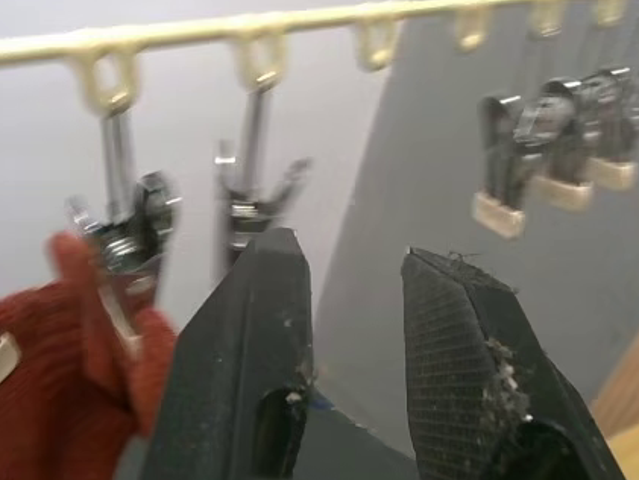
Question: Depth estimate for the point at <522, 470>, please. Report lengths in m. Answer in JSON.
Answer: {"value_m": 0.067}

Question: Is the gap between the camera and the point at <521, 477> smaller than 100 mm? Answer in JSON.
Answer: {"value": true}

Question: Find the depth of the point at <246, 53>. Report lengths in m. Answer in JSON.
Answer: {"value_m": 0.158}

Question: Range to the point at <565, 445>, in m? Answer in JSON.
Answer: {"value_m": 0.066}

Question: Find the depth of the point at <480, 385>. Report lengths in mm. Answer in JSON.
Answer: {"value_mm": 71}

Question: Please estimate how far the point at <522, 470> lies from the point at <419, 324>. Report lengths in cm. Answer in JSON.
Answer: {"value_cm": 3.0}

